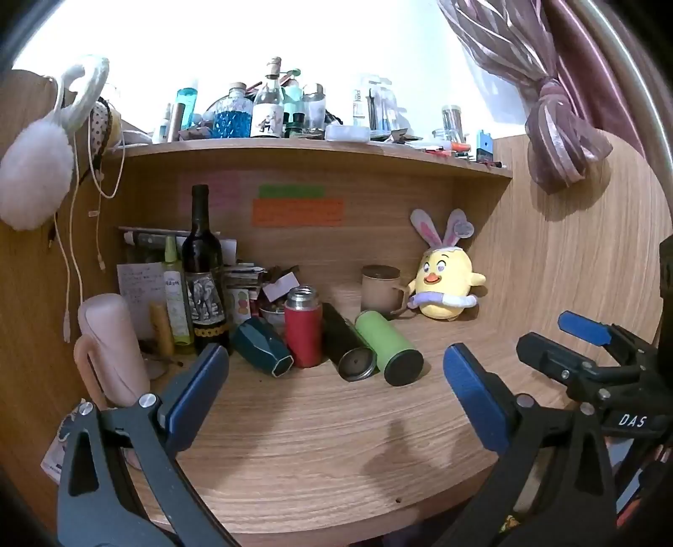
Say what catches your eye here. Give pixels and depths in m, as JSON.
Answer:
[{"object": "teal cup", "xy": [263, 346], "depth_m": 0.373}, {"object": "yellow chick plush", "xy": [445, 290], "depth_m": 0.543}, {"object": "black flask", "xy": [347, 347], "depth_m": 0.374}, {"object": "wine bottle", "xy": [205, 269], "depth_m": 0.360}, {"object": "dark lid", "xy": [381, 271], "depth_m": 0.595}, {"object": "red flask", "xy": [302, 327], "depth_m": 0.387}]

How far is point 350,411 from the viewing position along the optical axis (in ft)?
1.020

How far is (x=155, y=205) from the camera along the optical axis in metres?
0.467

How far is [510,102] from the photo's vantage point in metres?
0.425

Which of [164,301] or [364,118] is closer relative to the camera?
[164,301]

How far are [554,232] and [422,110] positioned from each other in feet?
1.565

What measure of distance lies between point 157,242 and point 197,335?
6.96 inches

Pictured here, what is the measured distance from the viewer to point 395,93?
21.97 inches

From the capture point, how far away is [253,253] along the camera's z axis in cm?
56.5

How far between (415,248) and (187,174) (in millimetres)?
594

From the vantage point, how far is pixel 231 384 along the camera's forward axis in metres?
0.346

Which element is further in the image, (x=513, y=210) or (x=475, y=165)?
(x=513, y=210)

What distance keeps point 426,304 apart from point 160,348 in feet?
1.861

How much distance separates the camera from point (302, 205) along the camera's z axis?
22.29 inches

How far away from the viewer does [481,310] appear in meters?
0.568

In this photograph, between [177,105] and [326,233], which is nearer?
[177,105]

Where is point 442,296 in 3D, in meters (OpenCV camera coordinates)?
(0.229, 0.049, 0.525)

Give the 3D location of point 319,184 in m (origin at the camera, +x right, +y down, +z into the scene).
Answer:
(-0.039, -0.202, 0.562)
